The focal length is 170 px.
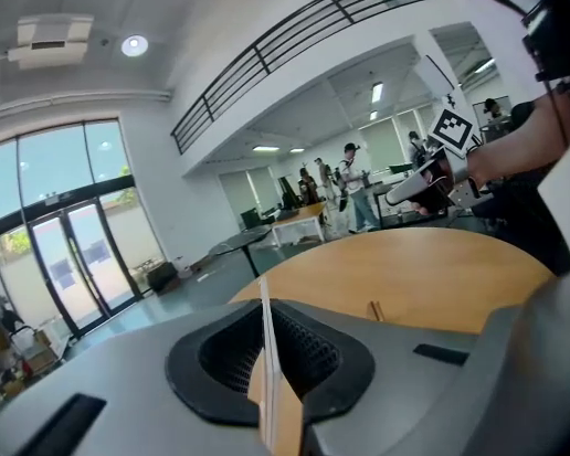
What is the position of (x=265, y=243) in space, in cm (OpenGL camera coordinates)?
(-48.5, -39.7, -419.1)

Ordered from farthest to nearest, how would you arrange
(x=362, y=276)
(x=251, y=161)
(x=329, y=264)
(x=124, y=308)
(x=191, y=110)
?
(x=251, y=161)
(x=191, y=110)
(x=124, y=308)
(x=329, y=264)
(x=362, y=276)

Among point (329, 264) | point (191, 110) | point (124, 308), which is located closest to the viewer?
point (329, 264)

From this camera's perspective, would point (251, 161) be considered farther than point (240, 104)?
Yes

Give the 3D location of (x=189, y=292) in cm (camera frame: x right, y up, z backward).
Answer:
(-159.0, -111.2, -246.0)

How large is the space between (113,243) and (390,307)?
4.033 m

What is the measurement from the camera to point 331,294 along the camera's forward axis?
0.479m

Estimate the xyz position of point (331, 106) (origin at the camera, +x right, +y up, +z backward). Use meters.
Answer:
(1.124, 2.700, -3.225)

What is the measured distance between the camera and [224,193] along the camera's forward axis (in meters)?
4.642

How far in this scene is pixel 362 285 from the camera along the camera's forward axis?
18.38 inches

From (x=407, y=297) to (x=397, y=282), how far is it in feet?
0.217

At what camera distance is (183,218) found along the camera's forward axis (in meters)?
3.462

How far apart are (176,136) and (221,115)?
184.7 cm

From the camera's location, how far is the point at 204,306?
6.416 ft

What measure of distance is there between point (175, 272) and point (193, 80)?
13.771 feet

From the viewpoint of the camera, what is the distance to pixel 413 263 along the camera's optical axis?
446 millimetres

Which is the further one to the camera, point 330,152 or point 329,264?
point 330,152

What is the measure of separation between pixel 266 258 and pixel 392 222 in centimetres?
219.4

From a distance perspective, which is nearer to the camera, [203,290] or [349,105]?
[203,290]

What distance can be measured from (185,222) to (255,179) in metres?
3.308

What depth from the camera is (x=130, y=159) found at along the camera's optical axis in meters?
2.506

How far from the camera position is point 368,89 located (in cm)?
279.3

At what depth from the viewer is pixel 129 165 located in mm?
2568
